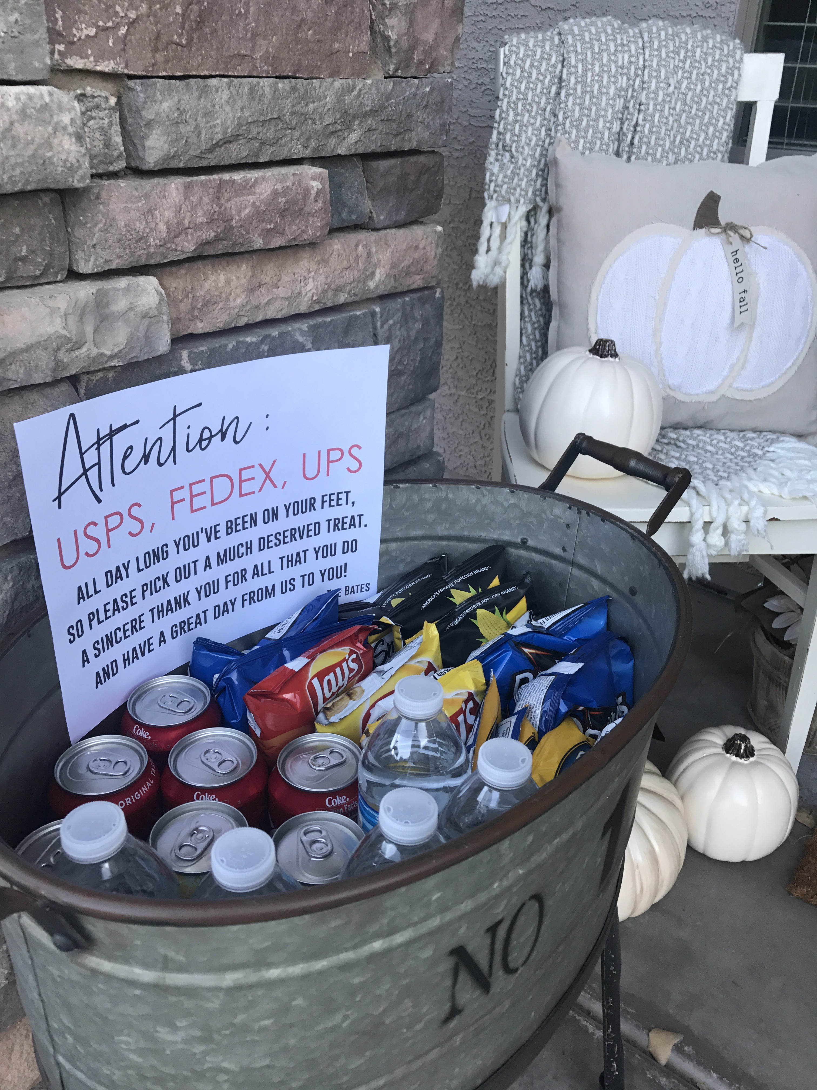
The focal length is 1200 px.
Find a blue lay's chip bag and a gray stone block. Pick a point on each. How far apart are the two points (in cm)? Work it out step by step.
Blue lay's chip bag: pixel (267, 654), depth ≈ 98.7 cm
Gray stone block: pixel (307, 337), depth ≈ 111.9 cm
Gap across the image ≈ 28.6 cm
Depth gap = 111.9 − 98.7 = 13.2 cm
Straight-line distance = √(gap across the image² + depth gap²) = √(28.6² + 13.2²) = 31.5 cm
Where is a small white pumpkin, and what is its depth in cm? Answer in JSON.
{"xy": [653, 845], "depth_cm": 148.6}
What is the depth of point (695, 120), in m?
1.650
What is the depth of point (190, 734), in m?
0.921
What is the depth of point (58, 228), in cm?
91.7
